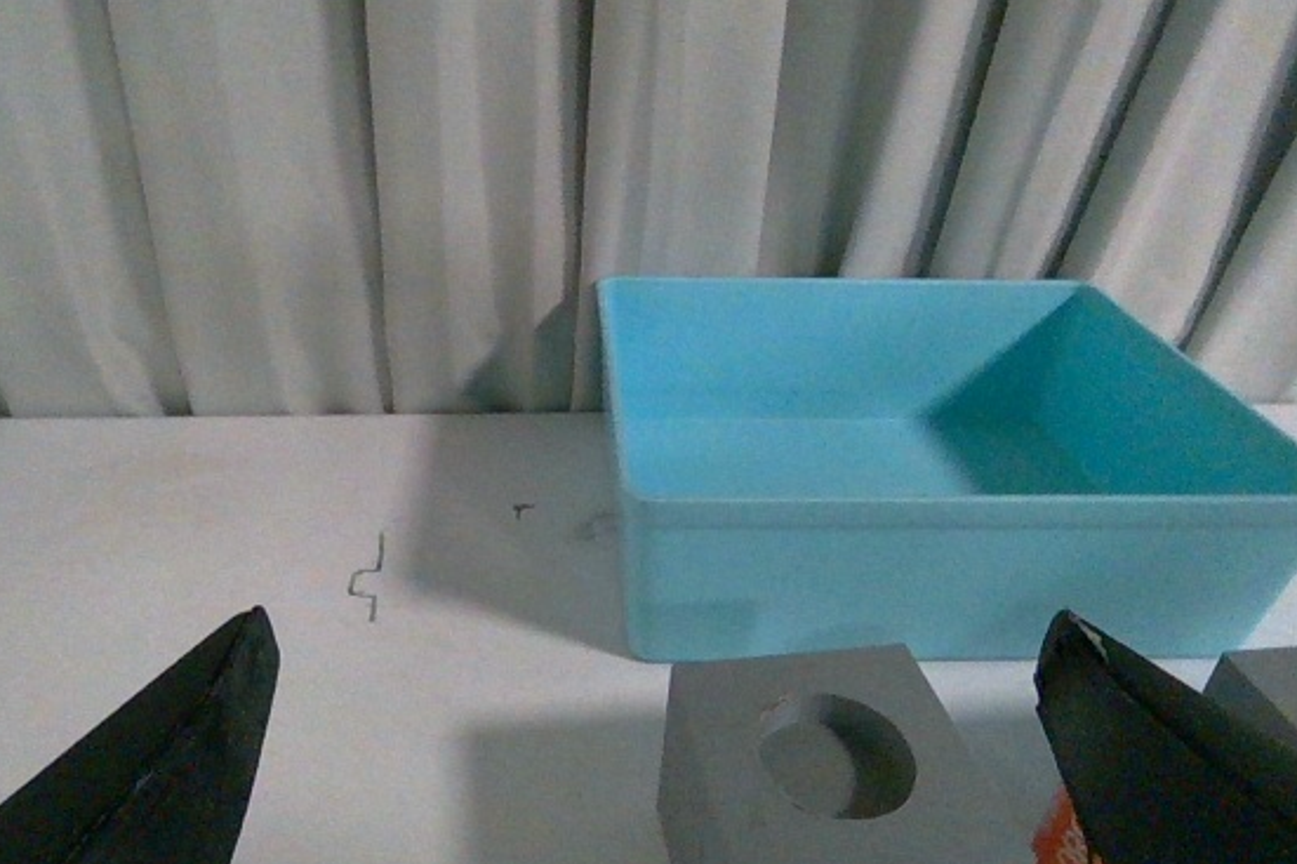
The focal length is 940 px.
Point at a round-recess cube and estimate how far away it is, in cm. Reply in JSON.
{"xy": [825, 832], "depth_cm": 27.7}
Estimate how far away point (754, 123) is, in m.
0.527
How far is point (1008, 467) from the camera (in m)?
0.586
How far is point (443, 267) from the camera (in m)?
0.571
